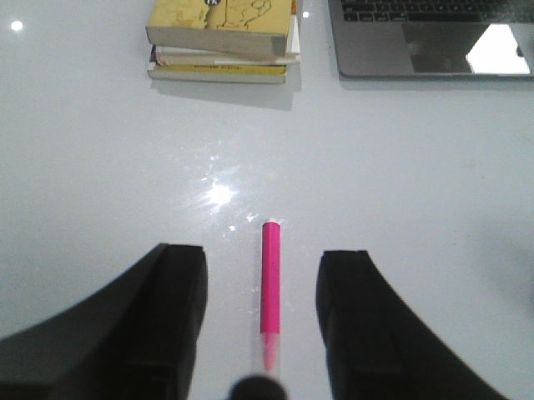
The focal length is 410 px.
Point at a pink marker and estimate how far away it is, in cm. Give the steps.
Position in the image: (269, 329)
Edge pixels: (270, 220), (270, 373)
Size in pixels = 373 - 220 = 153 px
Real size ~ 12.1 cm
Depth = focal length * real size / size in pixels = 410 * 12.1 / 153 = 32.4 cm
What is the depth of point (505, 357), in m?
0.324
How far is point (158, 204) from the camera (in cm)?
38.3
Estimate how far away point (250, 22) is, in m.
0.416
